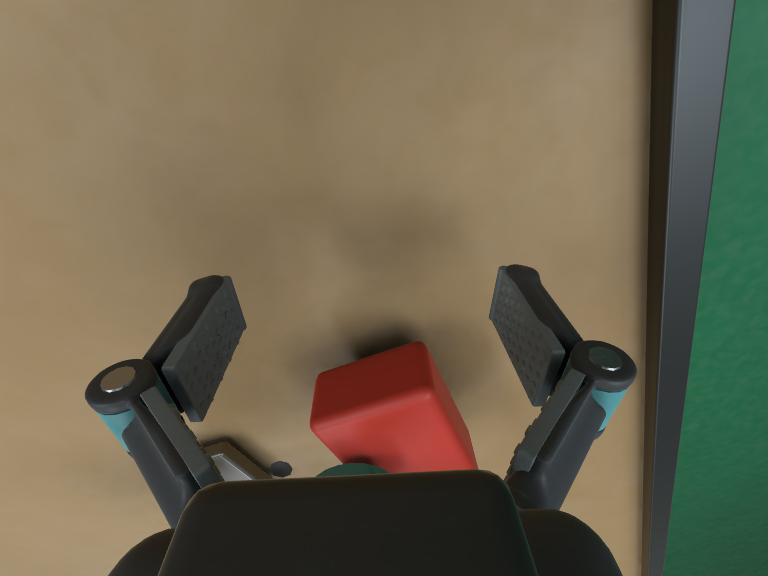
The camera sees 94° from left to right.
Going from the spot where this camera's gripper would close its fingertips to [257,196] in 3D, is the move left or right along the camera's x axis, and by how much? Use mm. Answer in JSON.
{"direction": "left", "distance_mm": 55}

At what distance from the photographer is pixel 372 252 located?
0.628 ft

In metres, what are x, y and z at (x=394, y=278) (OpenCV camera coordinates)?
(0.006, -0.005, 0.202)

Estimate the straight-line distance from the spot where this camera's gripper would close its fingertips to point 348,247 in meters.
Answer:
0.060

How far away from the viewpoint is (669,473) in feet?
1.036

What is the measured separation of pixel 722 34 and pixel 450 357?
0.194 metres

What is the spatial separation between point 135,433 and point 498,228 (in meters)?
0.170

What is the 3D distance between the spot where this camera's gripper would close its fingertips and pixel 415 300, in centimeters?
7.9

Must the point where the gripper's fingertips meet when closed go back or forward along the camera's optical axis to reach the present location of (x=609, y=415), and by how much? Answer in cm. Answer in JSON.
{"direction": "back", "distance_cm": 4.2}

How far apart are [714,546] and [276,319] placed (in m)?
3.974

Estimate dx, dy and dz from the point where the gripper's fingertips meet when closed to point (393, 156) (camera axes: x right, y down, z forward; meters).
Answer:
(0.011, -0.063, 0.027)

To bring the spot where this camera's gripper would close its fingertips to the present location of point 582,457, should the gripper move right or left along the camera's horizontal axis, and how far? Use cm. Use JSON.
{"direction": "right", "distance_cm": 5.1}

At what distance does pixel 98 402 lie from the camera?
0.083m

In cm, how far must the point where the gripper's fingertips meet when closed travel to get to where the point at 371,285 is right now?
6.8

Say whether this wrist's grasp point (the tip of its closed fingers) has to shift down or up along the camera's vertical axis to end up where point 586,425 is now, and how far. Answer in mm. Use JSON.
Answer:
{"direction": "down", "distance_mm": 30}

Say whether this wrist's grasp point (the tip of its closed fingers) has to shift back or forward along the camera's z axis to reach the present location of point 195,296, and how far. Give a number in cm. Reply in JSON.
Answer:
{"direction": "back", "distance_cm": 2.0}

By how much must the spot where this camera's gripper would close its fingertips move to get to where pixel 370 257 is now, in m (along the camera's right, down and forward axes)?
(-0.001, -0.019, 0.057)

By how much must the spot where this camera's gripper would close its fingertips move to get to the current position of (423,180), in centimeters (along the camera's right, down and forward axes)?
(2.5, -5.4, 3.4)

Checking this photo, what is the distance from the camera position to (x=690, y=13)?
124mm

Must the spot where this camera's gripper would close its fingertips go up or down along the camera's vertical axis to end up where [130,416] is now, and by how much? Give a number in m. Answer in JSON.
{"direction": "down", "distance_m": 0.028}
